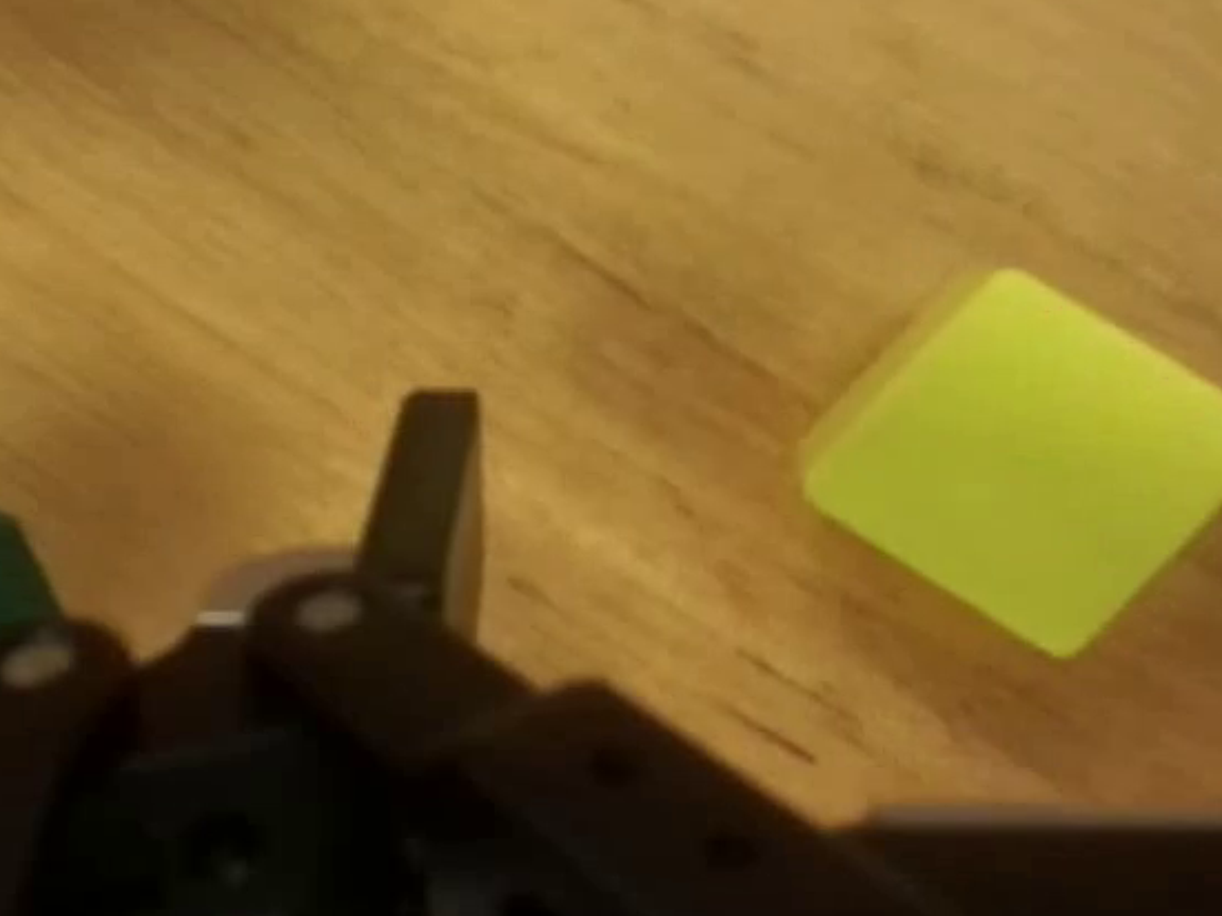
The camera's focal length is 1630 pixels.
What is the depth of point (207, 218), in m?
0.189
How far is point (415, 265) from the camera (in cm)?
18.6
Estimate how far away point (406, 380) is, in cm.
18.6
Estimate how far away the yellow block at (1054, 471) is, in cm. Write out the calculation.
Real size: about 3.1 cm
Opposite edges: (879, 363), (1179, 549)
Size in pixels = sqrt((1179 - 879)^2 + (549 - 363)^2) = 353 px
Depth = focal length * real size / size in pixels = 1630 * 3.1 / 353 = 14.3 cm
